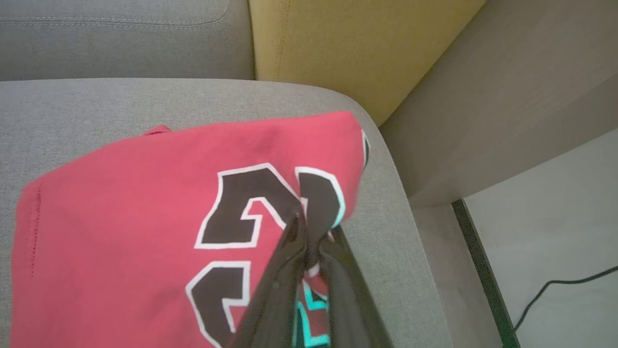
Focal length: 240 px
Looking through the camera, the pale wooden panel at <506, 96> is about 33.9 cm away.
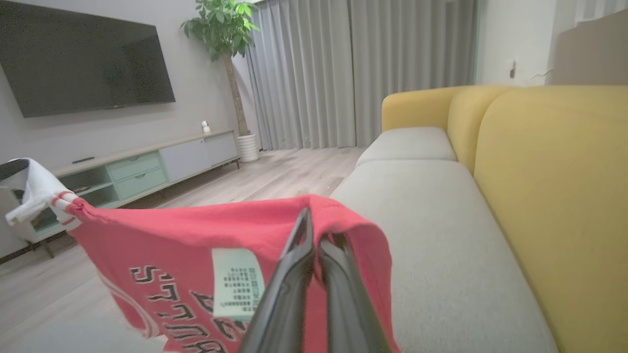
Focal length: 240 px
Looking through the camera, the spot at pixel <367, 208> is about 79.9 cm away.
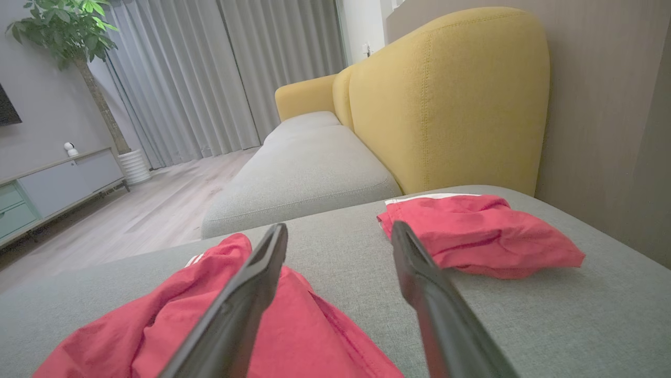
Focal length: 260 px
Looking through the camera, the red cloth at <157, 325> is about 22.5 cm away.
